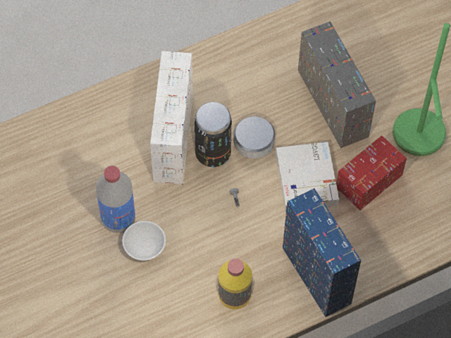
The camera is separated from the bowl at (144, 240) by 2.76 metres.
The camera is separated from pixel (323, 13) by 3.03 metres.
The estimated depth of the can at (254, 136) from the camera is 2.84 metres.
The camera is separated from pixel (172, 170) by 2.77 metres.
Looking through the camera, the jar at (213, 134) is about 2.73 metres away.
